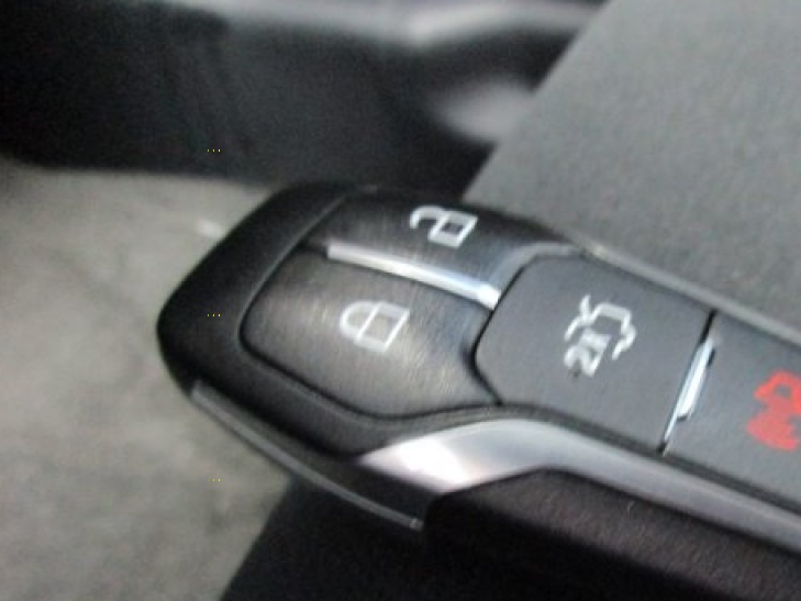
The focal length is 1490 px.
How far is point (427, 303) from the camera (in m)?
0.129
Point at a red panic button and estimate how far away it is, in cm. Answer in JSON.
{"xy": [774, 420], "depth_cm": 12.5}
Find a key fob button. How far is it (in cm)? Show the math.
Location: (430, 237)
Opposite edges: (318, 225), (563, 246)
Size in the image = sqrt((563 - 318)^2 + (246 - 225)^2) = 246 px
Physical size: about 2.2 cm
Depth = focal length * physical size / size in the image = 1490 * 2.2 / 246 = 13.3 cm
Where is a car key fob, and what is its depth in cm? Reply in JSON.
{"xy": [581, 415], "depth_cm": 12.3}
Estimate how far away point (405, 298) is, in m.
0.130
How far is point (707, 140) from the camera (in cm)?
16.2
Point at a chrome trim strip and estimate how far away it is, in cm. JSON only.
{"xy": [642, 482], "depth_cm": 12.1}
